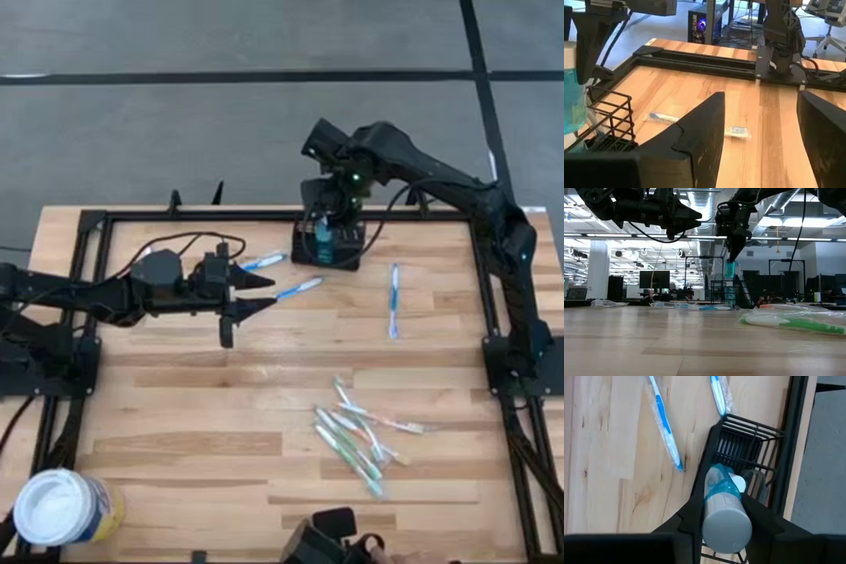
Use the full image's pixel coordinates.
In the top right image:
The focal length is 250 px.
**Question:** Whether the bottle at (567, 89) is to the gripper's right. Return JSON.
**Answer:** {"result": false}

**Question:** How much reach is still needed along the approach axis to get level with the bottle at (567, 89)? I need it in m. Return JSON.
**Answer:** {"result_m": 0.109}

